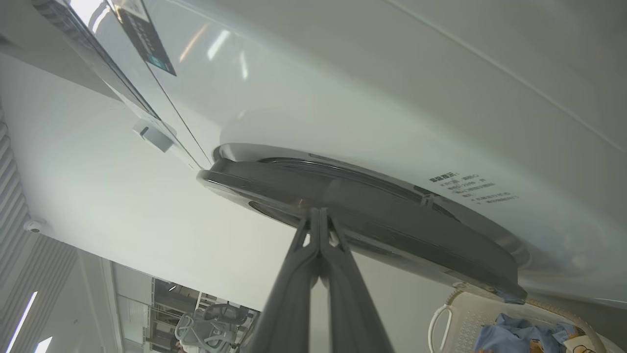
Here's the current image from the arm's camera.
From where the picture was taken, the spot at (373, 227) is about 16 centimetres away.
